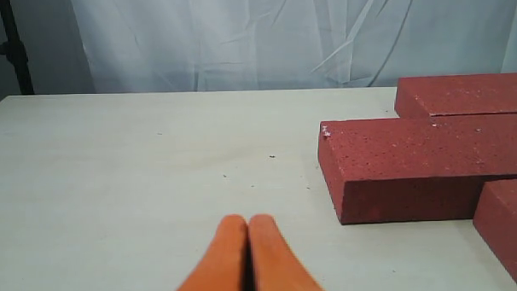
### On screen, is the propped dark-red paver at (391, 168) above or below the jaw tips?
Above

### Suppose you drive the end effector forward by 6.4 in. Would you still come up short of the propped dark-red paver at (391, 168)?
Yes

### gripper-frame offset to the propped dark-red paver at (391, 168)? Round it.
Right 0.14 m; down 0.09 m; forward 0.26 m

